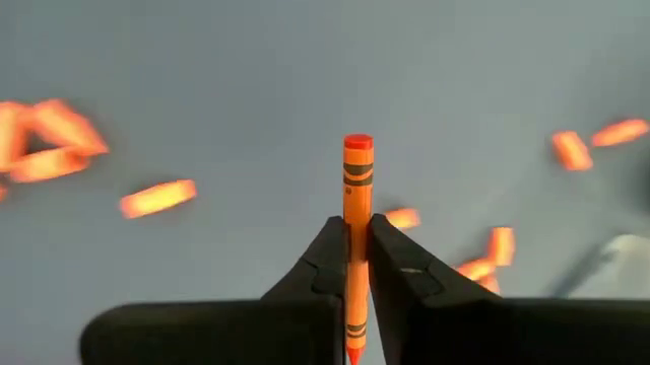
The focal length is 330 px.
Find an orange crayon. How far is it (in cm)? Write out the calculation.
Pixel: (44, 165)
Edges: (45, 150), (51, 178)
Size in pixels = √((51 − 45)² + (178 − 150)²) = 29 px
True size ≈ 1.1 cm
Distance from the camera = focal length × true size / size in pixels = 330 × 1.1 / 29 = 12.5 cm
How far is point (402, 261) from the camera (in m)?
0.07
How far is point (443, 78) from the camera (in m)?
0.17
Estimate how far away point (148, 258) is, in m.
0.16
